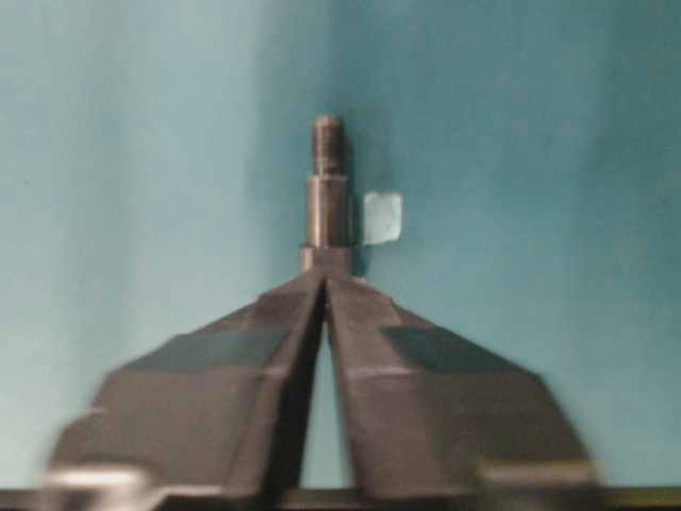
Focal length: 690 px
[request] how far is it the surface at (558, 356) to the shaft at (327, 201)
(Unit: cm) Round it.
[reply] around 10 centimetres
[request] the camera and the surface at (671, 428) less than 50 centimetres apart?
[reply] yes
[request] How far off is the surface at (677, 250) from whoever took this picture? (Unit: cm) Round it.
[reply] around 23 centimetres
